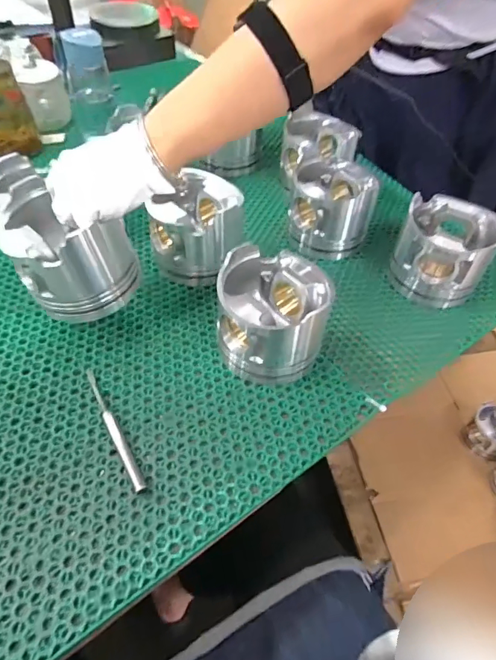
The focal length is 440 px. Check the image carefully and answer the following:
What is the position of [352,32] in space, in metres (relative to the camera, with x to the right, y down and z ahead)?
(0.084, -0.238, 0.372)

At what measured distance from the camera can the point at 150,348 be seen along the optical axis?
486 mm

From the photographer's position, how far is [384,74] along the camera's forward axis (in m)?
0.705

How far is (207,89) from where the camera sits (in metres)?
0.380

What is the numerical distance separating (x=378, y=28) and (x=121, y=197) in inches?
9.93

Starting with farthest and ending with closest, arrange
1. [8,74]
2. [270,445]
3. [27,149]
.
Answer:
[27,149] > [8,74] > [270,445]

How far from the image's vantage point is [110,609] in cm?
31.8

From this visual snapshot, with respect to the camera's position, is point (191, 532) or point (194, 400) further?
point (194, 400)

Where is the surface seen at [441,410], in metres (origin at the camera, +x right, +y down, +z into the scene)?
(0.525, 0.223, 1.177)

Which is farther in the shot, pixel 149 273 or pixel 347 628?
pixel 149 273

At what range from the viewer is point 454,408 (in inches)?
46.09

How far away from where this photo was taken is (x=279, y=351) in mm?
450

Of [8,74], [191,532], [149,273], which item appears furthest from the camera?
[8,74]

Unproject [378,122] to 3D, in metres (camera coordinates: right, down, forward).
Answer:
(0.229, -0.359, 0.797)

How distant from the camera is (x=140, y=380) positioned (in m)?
0.458

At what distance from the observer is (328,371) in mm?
477

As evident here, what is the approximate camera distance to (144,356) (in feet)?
1.569

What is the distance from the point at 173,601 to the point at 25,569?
0.544 metres

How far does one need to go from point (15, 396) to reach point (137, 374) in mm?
119

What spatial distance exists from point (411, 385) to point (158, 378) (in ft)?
0.902

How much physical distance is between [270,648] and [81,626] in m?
0.241

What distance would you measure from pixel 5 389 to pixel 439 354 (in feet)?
1.563

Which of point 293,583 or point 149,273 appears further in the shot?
point 149,273
